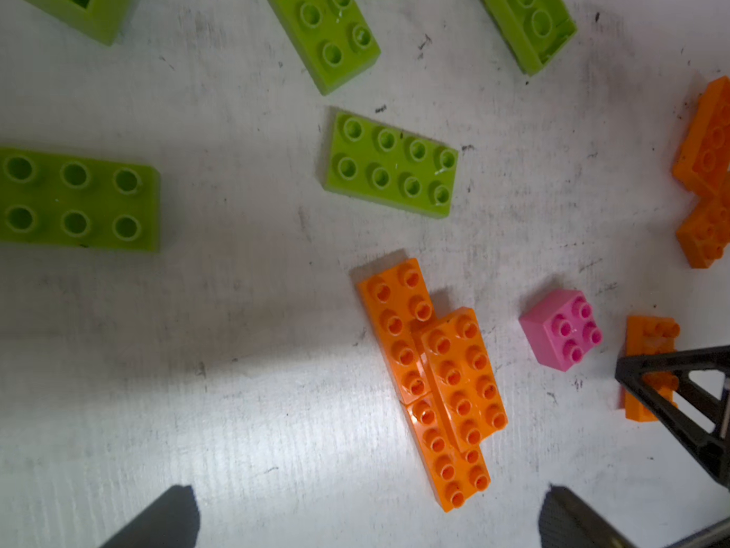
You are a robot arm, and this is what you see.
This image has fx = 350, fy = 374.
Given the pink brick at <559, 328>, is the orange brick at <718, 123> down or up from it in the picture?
up
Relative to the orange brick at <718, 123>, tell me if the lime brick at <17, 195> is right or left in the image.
left
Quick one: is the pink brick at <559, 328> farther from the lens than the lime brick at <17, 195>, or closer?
farther
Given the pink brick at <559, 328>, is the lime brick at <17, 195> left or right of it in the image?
left
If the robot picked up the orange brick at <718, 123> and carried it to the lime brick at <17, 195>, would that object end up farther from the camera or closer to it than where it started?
closer
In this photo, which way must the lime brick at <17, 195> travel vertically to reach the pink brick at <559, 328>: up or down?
down
